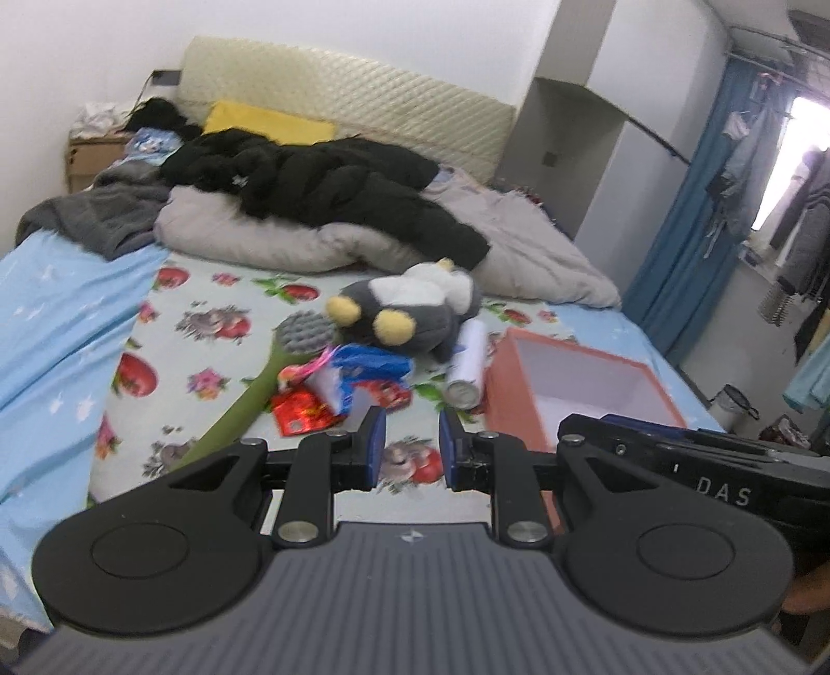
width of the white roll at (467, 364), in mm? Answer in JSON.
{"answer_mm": 59}
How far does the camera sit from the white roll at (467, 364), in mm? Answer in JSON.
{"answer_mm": 596}
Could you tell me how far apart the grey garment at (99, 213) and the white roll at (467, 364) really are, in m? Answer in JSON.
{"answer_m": 0.861}
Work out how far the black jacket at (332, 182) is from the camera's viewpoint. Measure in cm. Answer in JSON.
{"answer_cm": 80.6}
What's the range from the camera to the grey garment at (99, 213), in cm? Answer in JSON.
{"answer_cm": 64.0}
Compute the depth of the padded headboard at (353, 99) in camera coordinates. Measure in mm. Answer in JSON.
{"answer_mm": 1723}
